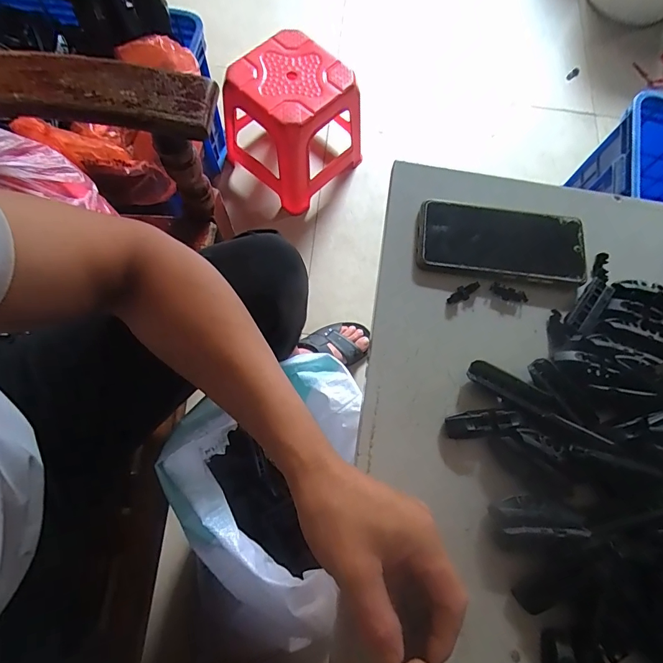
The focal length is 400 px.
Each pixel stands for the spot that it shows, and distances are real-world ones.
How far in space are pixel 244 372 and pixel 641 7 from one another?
169.8cm

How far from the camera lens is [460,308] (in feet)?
1.260

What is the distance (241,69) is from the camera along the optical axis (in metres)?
0.865

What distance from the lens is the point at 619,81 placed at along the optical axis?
1.196 m

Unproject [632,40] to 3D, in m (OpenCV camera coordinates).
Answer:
(0.936, -0.907, 1.242)

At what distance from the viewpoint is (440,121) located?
1.086 meters

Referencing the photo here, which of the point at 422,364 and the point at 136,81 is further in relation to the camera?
the point at 136,81

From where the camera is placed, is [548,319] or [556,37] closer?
[548,319]

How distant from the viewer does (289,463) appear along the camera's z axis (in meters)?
0.279

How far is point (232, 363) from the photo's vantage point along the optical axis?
30.9 centimetres

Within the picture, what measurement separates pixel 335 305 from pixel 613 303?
2.171 feet

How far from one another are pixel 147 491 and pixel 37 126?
588mm

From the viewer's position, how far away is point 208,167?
0.998 m

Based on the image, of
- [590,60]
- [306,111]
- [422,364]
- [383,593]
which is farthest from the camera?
[590,60]

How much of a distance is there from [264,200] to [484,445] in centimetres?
85.0

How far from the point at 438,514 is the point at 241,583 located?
0.278 meters

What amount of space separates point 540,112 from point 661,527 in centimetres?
121.8

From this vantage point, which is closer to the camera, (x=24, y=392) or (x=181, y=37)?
(x=24, y=392)

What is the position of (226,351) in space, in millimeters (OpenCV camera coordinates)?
(-82, 15, 311)

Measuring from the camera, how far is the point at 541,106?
117.2 cm

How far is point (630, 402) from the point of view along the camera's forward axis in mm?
343

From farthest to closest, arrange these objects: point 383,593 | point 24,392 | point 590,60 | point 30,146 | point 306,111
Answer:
point 590,60 → point 306,111 → point 30,146 → point 24,392 → point 383,593

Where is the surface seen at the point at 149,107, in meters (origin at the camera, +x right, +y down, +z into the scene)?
(-0.216, -0.266, 0.474)
